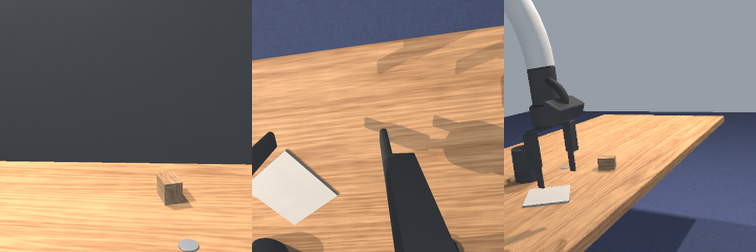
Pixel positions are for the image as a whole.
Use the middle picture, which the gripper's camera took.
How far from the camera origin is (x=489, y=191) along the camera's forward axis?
0.979 feet

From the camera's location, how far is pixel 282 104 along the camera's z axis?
0.241 m

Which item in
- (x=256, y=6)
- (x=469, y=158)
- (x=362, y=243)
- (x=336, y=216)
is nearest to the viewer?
(x=469, y=158)

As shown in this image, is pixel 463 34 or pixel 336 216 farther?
pixel 336 216

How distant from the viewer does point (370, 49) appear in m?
0.216

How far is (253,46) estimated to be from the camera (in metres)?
0.764

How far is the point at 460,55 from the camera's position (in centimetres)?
22.0

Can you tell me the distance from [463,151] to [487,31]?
148 mm

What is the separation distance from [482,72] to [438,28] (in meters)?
0.617

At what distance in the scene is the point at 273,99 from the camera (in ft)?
0.781

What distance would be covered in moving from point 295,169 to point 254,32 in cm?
74.4

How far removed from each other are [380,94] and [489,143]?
161 millimetres

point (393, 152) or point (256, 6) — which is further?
point (256, 6)

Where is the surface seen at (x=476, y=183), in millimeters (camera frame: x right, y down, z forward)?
(146, 86, 293)

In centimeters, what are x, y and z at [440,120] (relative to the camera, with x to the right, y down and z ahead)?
(8.0, -0.8, 25.1)

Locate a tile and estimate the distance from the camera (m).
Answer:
(291,188), 0.291 m

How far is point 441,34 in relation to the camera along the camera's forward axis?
0.212m

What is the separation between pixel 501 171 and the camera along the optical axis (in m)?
0.283
